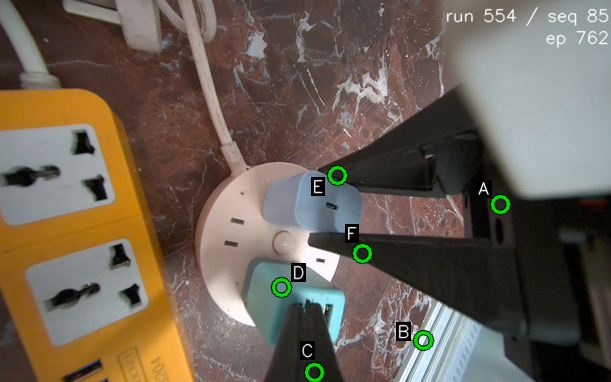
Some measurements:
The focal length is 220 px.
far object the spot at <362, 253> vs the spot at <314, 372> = The spot at <362, 253>
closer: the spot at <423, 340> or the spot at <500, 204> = The spot at <500, 204>
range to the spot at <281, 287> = 4 inches
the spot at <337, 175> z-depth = 5 inches
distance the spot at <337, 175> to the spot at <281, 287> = 2 inches
